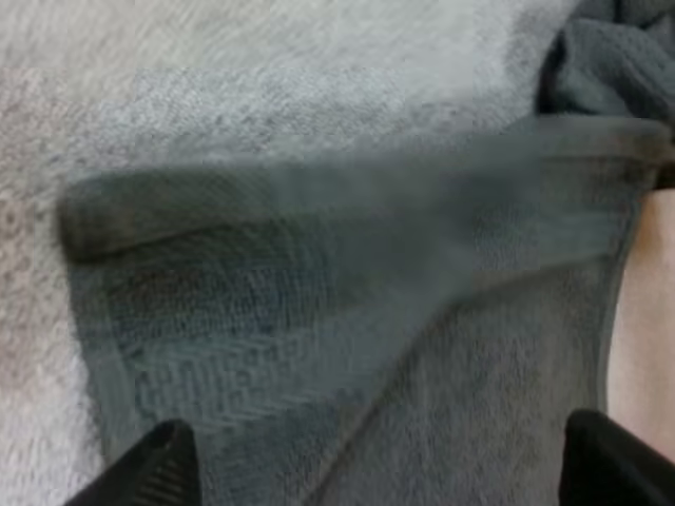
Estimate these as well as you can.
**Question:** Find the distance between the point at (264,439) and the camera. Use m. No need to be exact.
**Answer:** About 0.18 meters.

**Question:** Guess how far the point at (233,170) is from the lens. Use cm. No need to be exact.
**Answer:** About 19 centimeters.

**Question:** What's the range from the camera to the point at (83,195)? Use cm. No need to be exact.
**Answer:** About 16 centimeters.

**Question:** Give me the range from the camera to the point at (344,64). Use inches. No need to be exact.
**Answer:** About 8 inches.

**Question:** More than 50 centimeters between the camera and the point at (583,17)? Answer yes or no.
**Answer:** No.

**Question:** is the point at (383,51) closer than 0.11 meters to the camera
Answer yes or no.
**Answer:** No.

